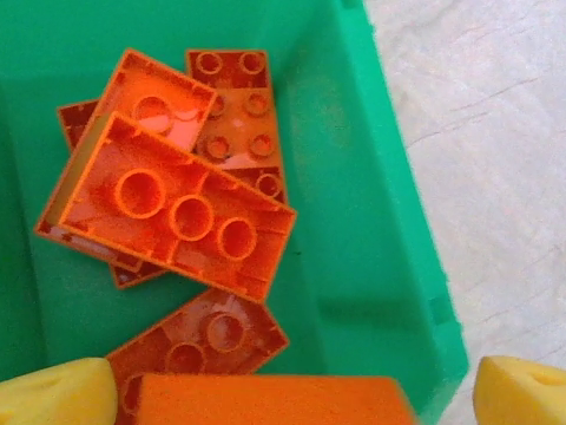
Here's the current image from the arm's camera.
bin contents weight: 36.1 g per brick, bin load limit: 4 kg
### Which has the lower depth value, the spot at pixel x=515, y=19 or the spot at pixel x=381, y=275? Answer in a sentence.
Of the spot at pixel x=515, y=19 and the spot at pixel x=381, y=275, the lower depth value goes to the spot at pixel x=381, y=275.

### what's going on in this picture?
a gripper with yellow fingertips is over a green bin with several orange toy building bricks in it, and another orange block is close to the camera at the bottom.

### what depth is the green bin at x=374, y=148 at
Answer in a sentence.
The green bin at x=374, y=148 appears at a camera distance of 4.9 inches.

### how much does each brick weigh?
36.1 g

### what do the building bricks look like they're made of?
they look like hard, shiny plastic.

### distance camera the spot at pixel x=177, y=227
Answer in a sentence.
From the lens, the spot at pixel x=177, y=227 is about 5.0 inches away.

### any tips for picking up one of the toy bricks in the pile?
grip it by two opposite side walls and lift it gently so the others don't get knocked around.

